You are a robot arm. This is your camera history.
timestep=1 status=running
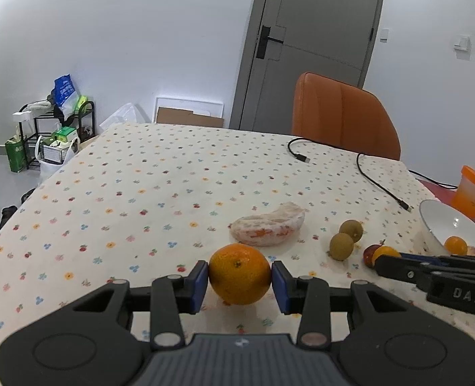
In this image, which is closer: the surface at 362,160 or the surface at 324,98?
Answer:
surface at 362,160
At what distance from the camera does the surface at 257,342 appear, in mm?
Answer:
56
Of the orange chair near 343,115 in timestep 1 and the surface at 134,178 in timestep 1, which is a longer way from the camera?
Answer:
orange chair near 343,115 in timestep 1
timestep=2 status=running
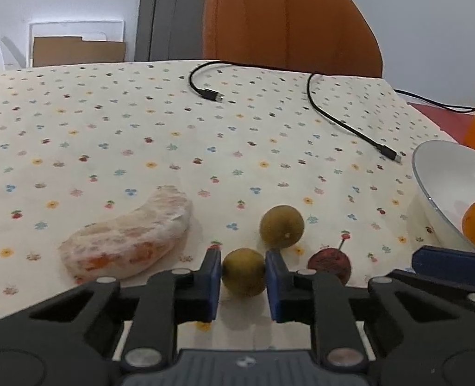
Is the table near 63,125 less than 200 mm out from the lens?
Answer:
no
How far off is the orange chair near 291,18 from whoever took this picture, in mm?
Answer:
626
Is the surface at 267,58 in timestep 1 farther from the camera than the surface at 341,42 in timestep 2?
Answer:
yes
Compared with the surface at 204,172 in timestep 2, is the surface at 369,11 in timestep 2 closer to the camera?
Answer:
no
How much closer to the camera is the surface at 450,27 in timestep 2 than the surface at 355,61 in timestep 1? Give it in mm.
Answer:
601
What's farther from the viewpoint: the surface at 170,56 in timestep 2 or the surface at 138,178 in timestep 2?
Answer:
surface at 170,56 in timestep 2
